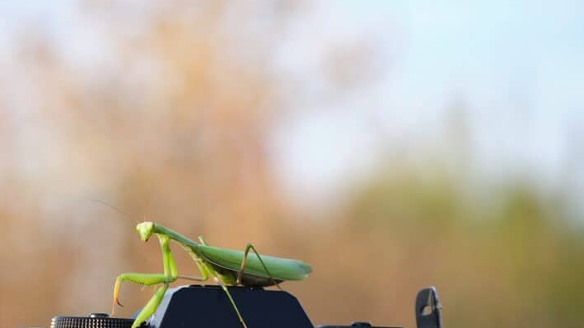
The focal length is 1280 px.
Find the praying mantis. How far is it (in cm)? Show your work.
Location: (208, 268)
Opposite edges: (117, 278), (310, 267)
Apparent span = √((310 − 117)² + (278 − 267)²) = 193 px
Actual span ≈ 5.4 cm
Depth = focal length × actual span / apparent span = 1280 × 5.4 / 193 = 35.8 cm
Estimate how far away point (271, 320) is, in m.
0.324
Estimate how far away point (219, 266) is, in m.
0.353
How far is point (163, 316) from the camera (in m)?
0.319
